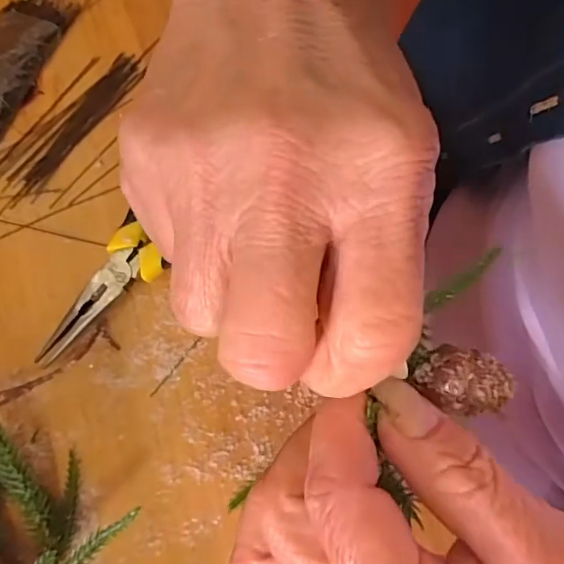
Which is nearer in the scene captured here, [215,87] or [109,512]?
[215,87]

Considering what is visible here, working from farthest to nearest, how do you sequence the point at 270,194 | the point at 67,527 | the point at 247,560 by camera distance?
1. the point at 67,527
2. the point at 247,560
3. the point at 270,194

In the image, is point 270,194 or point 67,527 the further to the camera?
point 67,527

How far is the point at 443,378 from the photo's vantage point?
154 mm

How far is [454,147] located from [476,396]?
26.3cm

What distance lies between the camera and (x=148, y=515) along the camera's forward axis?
25.7 cm

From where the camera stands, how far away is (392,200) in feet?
0.367

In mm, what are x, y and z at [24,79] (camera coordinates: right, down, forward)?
(-160, -126, 320)

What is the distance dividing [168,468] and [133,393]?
42 mm

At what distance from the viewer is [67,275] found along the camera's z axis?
291 mm

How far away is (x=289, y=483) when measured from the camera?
0.152m

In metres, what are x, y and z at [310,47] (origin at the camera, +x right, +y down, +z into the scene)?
(0.007, -0.055, 0.121)

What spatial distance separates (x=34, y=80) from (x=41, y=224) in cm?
9.8

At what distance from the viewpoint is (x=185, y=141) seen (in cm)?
11.9

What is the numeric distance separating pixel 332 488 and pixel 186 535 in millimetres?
154

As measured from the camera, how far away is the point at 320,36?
0.404 feet

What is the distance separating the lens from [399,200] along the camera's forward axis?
112 mm

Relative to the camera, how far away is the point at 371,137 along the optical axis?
0.110 meters

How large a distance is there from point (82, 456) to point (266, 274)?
0.667 feet

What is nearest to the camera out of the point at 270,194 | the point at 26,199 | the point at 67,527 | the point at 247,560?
the point at 270,194

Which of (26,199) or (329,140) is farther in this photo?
(26,199)

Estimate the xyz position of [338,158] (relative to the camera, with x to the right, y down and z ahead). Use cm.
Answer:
(1.2, -2.6, 11.1)

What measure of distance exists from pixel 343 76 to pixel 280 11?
27 millimetres
